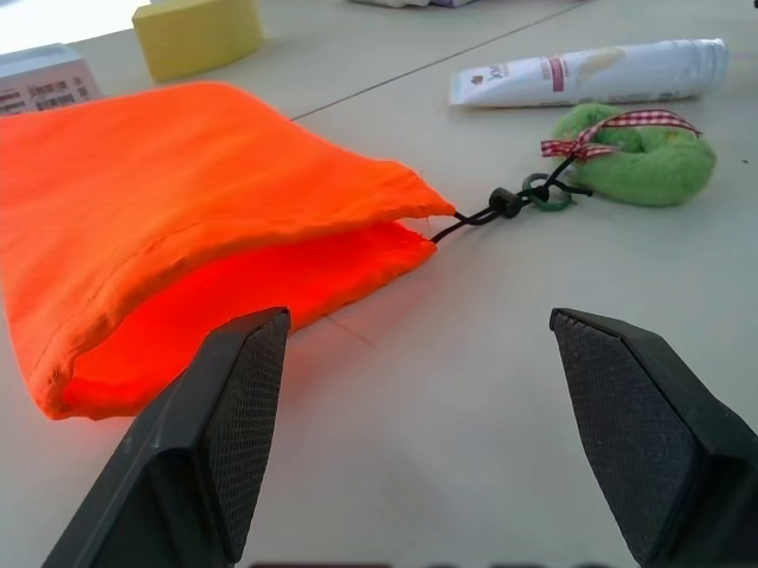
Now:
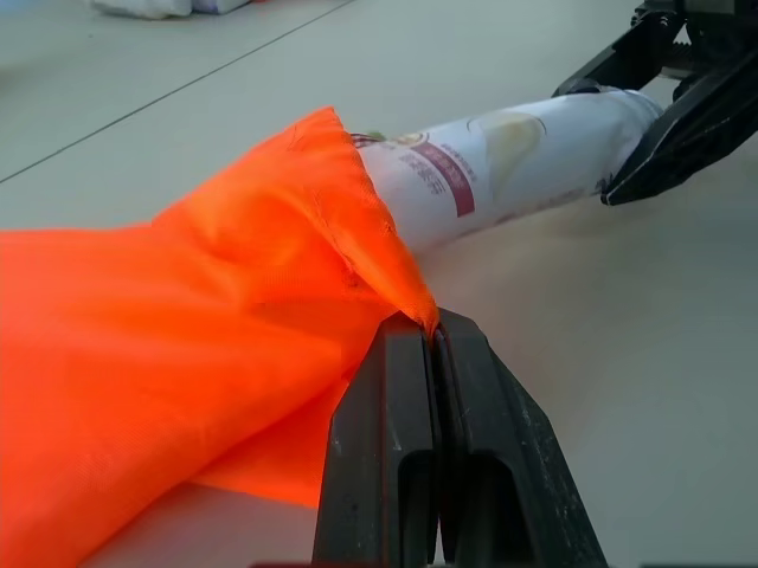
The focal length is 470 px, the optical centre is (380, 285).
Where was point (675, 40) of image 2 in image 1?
out of view
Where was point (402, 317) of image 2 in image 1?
on the gripper
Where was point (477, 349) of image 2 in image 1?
on the gripper
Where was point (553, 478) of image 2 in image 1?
on the gripper
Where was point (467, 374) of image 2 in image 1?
on the gripper
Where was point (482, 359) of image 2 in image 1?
on the gripper
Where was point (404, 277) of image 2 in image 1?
moved
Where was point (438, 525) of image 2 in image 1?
on the gripper
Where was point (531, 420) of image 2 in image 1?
on the gripper
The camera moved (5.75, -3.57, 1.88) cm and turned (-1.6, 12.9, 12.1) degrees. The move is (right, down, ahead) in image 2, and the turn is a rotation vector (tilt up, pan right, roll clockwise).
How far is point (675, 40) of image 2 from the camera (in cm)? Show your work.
In image 1: out of view, so can't triangulate
Depth by eye ≈ 21.0 cm
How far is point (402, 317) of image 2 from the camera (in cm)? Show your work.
In image 1: it moves with the camera, so can't triangulate
Depth by eye ≈ 8.7 cm
